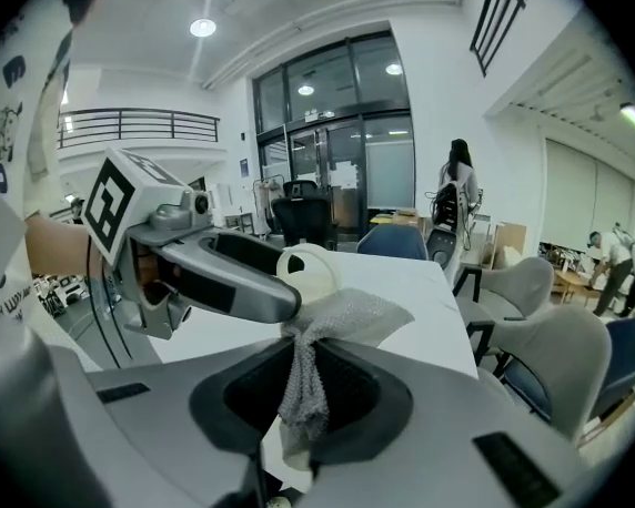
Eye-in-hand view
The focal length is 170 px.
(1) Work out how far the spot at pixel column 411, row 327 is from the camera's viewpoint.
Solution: 31.0 cm.
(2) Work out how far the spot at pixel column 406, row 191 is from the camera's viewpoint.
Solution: 281.9 cm.
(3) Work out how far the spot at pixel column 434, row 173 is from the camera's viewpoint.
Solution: 228.0 cm.
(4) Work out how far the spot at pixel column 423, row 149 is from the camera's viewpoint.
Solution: 222.7 cm.
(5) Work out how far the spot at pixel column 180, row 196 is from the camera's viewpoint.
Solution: 11.4 cm.
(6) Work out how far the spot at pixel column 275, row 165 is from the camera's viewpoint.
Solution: 379.0 cm.
